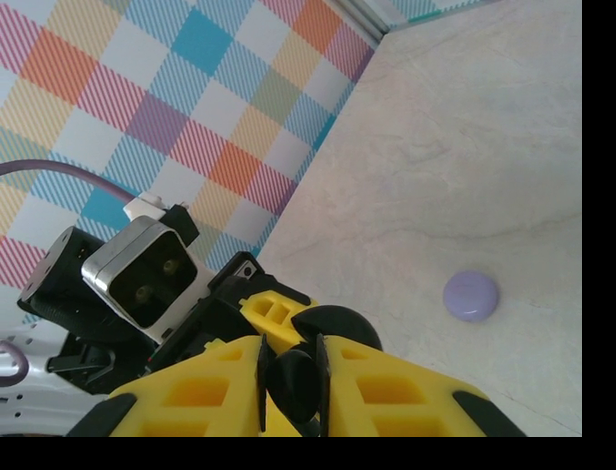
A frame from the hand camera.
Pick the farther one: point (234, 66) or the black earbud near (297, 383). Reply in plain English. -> The farther one is point (234, 66).
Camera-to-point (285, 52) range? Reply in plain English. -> Somewhere near 73.7 centimeters.
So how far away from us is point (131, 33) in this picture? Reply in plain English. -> Estimated at 62.0 centimeters.
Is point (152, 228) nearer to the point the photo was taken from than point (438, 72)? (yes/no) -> yes
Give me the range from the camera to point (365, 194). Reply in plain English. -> The camera is 56.5 centimeters from point (365, 194).
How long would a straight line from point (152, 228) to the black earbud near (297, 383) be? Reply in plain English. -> ~11.3 centimeters
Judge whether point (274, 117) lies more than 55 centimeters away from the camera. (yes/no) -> yes
